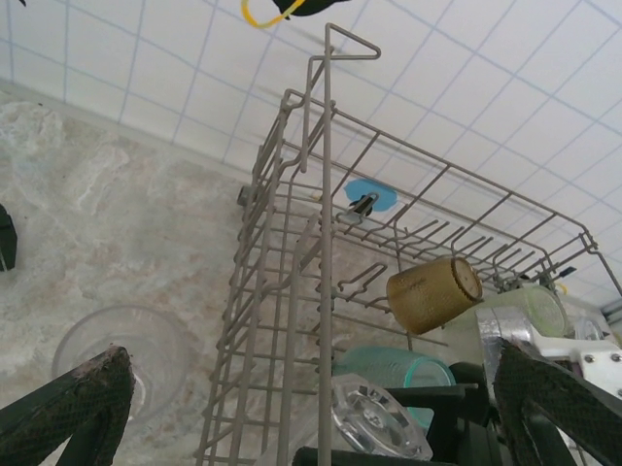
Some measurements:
**What's the straight-line gap from fingertip to the amber cup near (434, 291)?**
Approx. 31.6 cm

**left/right + up/down from the gripper's centerline to the light blue cup near (393, 369)**
6.7 cm right, 17.0 cm down

**what depth is the light blue cup near (393, 369) at**
Approx. 31.3 cm

